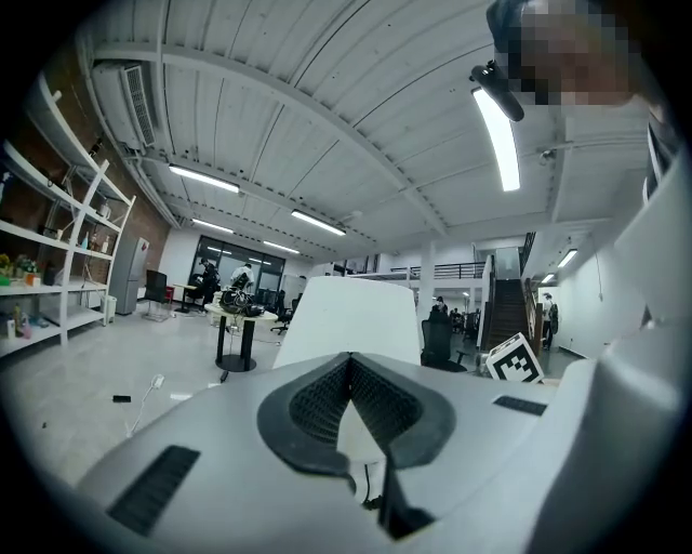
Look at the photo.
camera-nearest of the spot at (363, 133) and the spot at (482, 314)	The spot at (363, 133).
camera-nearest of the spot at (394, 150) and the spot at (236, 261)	The spot at (394, 150).
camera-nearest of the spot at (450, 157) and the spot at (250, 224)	The spot at (450, 157).
